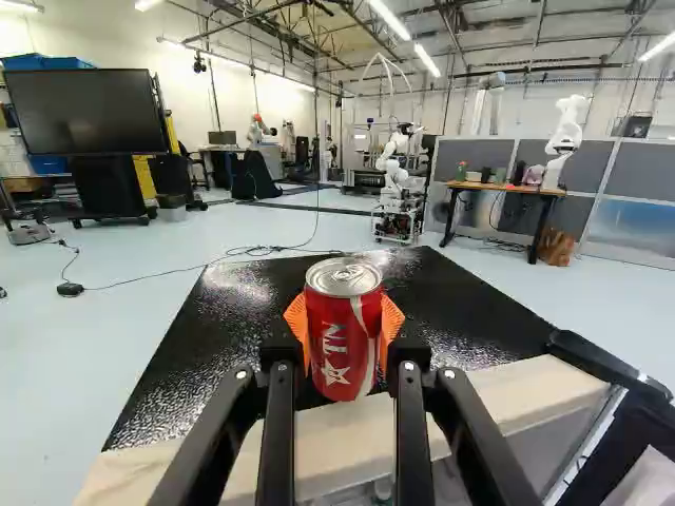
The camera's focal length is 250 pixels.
Measured from the camera, the upright red can at pixel x=345, y=352 is 0.6 feet away.
Seen from the camera, of the surface at x=80, y=334 and the surface at x=210, y=84 the further one is the surface at x=210, y=84.
The distance between the lens and the surface at x=348, y=75 is 24.7 feet.
From the lens, the surface at x=332, y=198 is about 18.4 feet away.
From the lens, the surface at x=75, y=482 is about 2.4 feet away.
The distance from the camera to the surface at x=524, y=315 comes out to 1.1 feet.
The range from the camera to the surface at x=234, y=32 is 19.1 feet.
The distance of the upright red can at pixel x=345, y=352 from the surface at x=524, y=315 is about 0.9 feet.
